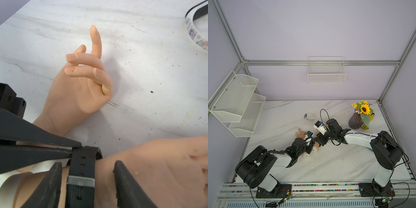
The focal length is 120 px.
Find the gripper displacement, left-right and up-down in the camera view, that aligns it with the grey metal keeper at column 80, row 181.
0.5 cm to the left, then 0.1 cm down
